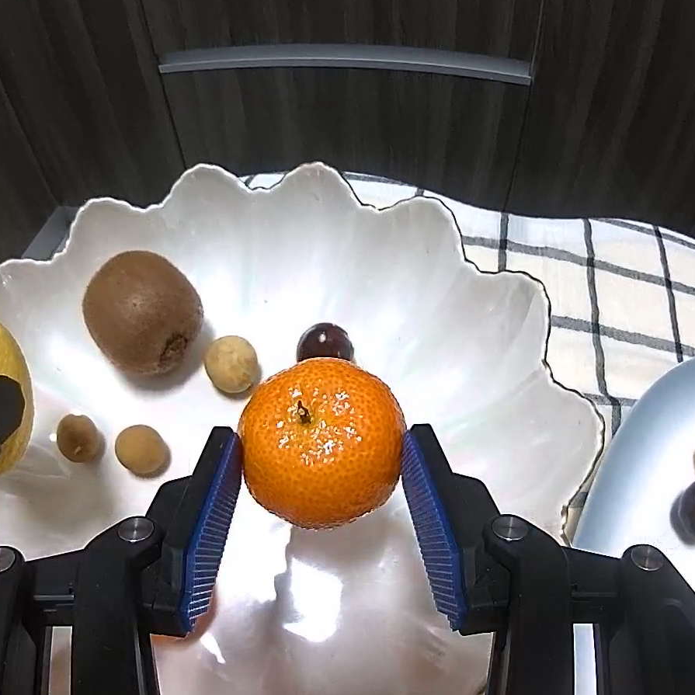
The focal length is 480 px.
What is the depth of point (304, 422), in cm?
11.5
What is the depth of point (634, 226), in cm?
29.8
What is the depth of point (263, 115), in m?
0.750
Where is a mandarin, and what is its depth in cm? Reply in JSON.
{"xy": [319, 428], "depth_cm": 11.4}
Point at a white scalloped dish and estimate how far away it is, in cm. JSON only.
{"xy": [323, 669], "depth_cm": 14.8}
